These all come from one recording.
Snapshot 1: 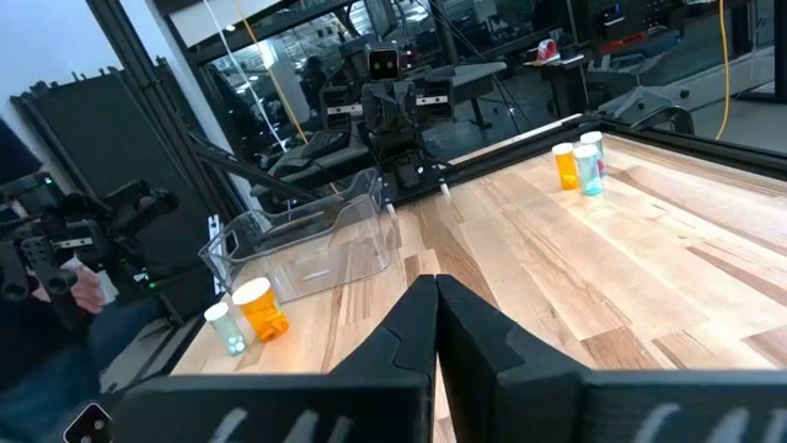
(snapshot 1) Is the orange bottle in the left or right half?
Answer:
left
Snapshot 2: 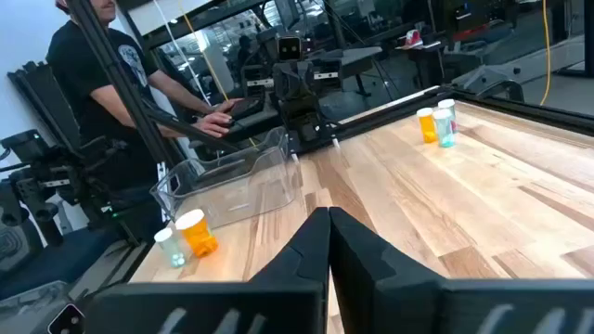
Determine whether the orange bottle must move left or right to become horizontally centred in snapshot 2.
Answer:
right
